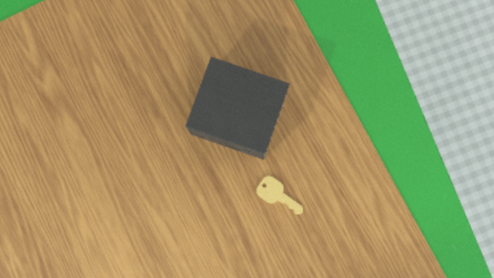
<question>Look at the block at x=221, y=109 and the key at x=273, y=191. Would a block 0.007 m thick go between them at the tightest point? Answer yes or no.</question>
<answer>Yes</answer>
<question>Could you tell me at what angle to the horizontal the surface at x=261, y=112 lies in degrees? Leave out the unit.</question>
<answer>0</answer>
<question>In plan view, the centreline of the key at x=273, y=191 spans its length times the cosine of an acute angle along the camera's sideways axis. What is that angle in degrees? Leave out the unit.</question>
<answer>35</answer>
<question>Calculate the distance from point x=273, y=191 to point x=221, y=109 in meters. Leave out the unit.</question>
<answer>0.095</answer>
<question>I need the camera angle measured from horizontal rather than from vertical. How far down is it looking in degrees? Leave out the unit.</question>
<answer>83</answer>
